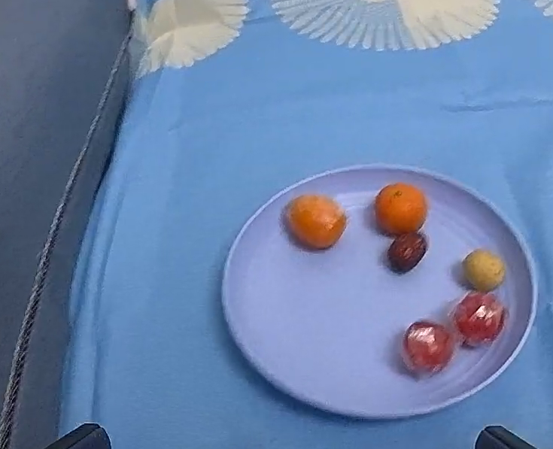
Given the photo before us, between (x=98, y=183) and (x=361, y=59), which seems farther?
(x=361, y=59)

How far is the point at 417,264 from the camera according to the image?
1.202ft

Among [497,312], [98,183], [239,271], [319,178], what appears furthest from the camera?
[98,183]

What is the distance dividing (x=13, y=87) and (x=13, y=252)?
13.4 centimetres

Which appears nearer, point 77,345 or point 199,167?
point 77,345

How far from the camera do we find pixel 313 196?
1.270 ft

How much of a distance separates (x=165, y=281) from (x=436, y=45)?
37.6 centimetres

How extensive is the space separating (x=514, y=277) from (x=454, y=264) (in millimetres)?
43

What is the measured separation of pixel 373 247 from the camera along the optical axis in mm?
383

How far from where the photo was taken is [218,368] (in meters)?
0.337

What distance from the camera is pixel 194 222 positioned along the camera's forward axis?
0.428 meters

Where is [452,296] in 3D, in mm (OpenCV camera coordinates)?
(113, 45, 345)

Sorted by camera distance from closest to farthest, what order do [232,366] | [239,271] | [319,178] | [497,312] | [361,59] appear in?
[497,312] → [232,366] → [239,271] → [319,178] → [361,59]

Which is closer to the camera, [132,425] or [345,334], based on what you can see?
[132,425]

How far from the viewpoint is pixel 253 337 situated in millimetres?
334

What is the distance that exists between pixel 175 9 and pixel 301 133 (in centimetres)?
27.6

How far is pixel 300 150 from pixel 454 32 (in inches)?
9.76

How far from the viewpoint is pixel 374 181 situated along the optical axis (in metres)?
0.410

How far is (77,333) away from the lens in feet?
1.157

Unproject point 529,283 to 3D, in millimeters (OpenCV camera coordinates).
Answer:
(158, 34, 324)

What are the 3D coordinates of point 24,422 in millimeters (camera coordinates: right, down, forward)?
(-146, 109, 282)

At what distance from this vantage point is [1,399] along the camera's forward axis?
0.907 ft

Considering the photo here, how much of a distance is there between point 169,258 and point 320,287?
115mm
